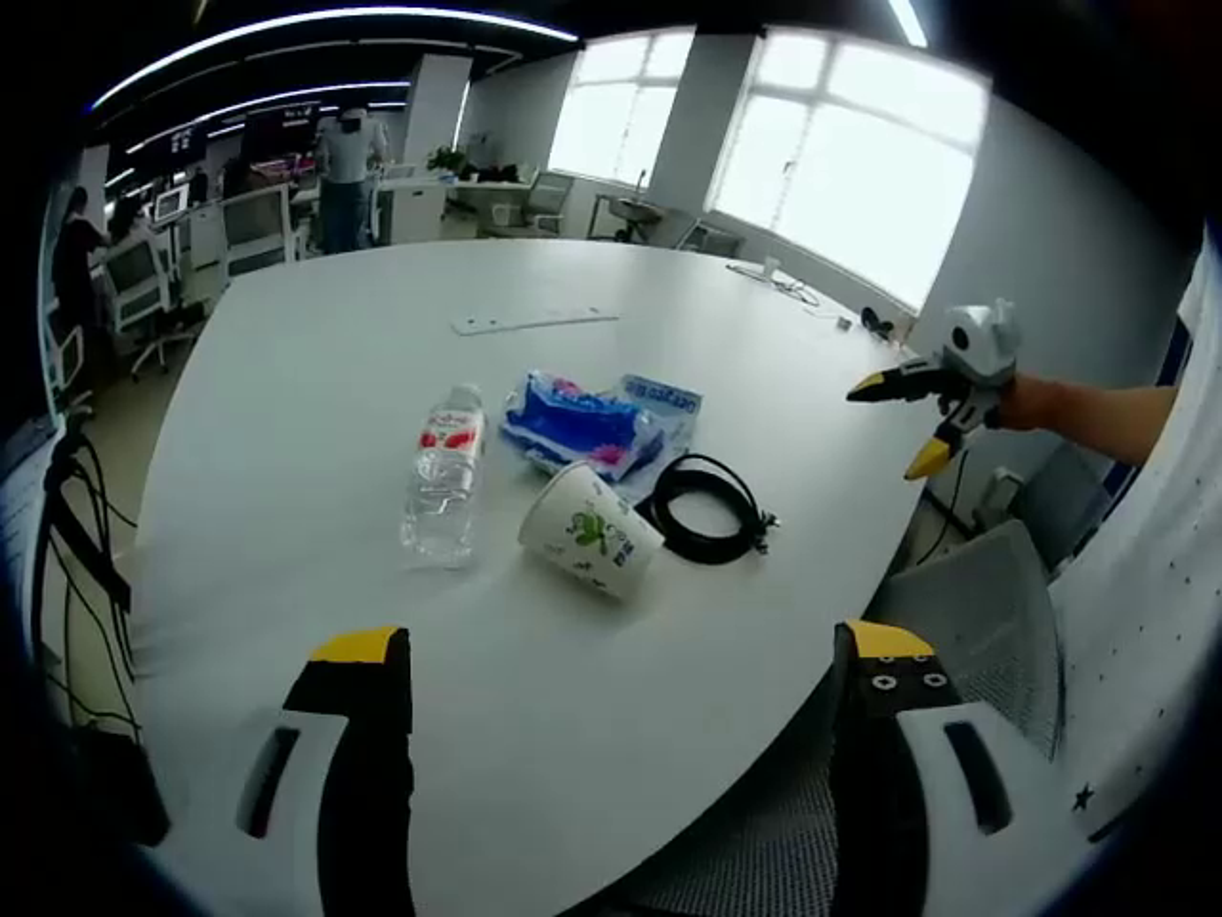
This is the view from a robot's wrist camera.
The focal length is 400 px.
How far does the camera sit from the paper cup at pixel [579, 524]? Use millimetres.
247 mm
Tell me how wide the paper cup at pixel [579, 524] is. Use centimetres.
8 cm
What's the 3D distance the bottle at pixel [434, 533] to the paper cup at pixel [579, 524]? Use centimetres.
10 cm
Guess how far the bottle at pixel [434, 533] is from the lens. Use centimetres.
24 cm
